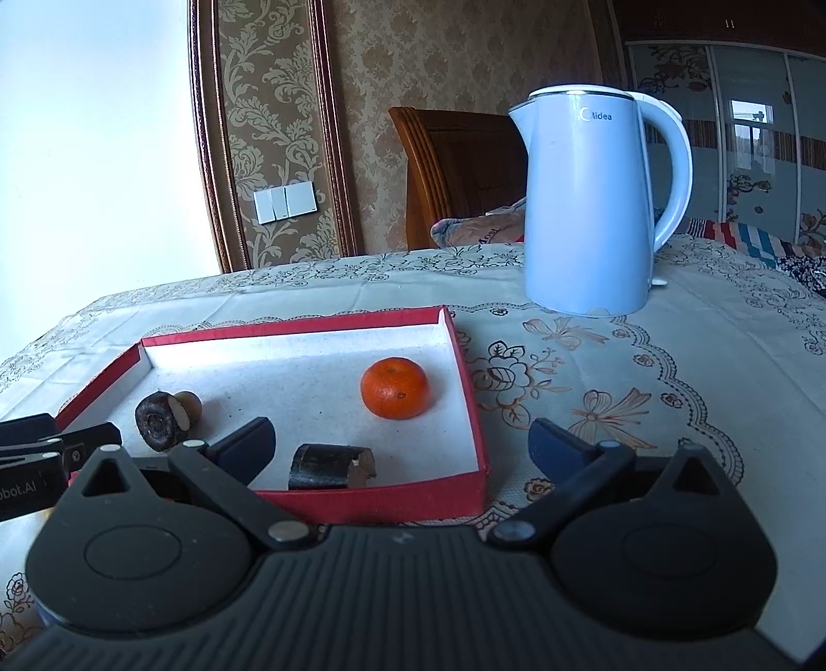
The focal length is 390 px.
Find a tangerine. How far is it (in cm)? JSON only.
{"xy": [394, 387], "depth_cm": 23.6}
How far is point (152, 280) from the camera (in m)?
0.878
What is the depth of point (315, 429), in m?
0.246
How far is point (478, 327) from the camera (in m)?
0.359
